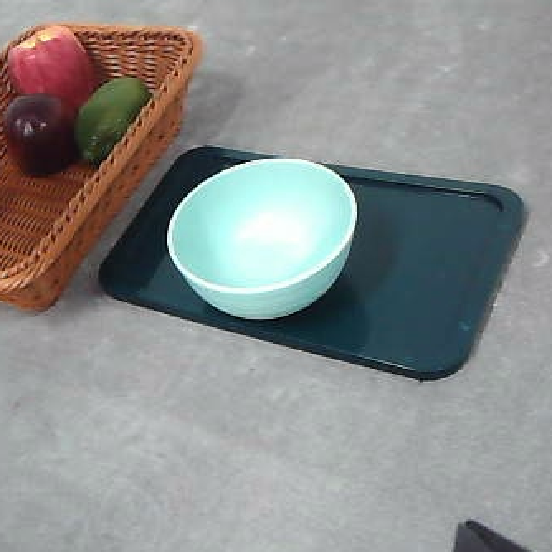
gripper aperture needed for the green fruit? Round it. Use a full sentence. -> To grasp the green fruit, the gripper must open about 0.04 meters.
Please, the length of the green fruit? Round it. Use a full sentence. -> The length of the green fruit is about 0.07 meters.
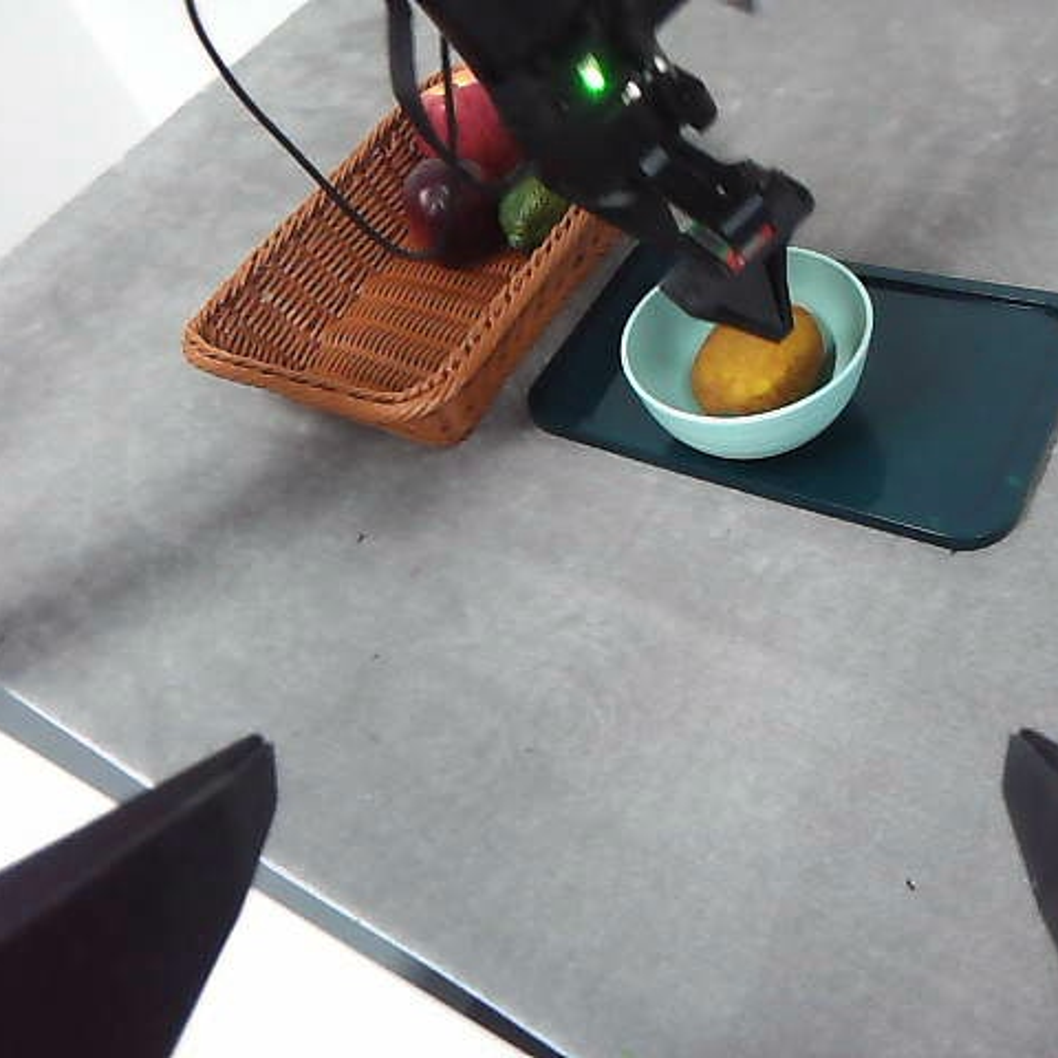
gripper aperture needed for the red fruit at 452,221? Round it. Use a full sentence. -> To grasp the red fruit at 452,221, the gripper must open about 0.06 meters.
